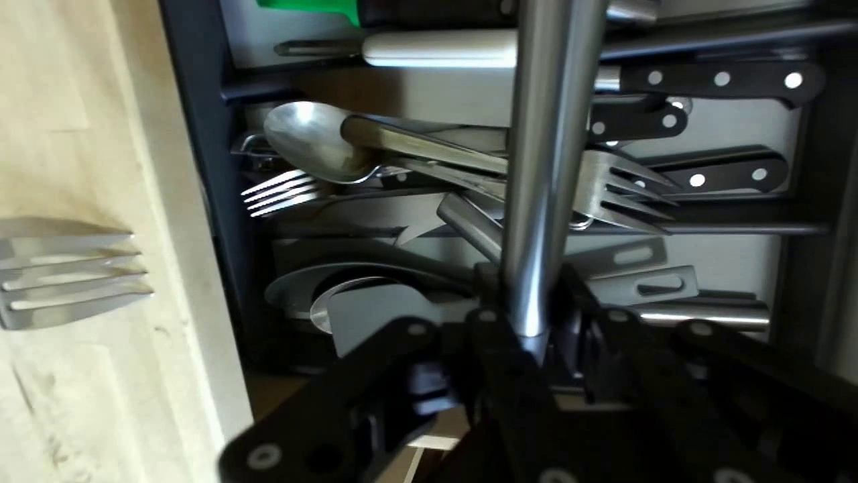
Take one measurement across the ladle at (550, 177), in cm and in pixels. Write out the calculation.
Actual size ≈ 1.8 cm
Endpoints: (508, 174), (576, 180)
Apparent size = √((576 - 508)² + (180 - 174)²) = 68 px
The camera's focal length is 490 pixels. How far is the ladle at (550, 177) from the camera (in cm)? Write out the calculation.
Depth = focal length × actual size / apparent size = 490 × 1.8 / 68 = 13.0 cm
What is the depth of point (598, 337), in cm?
12.0
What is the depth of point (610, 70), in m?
0.28
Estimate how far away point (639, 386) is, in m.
0.09
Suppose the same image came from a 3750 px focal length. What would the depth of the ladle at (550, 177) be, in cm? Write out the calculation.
Depth = focal length × actual size / apparent size = 3750 × 1.8 / 68 = 99.3 cm
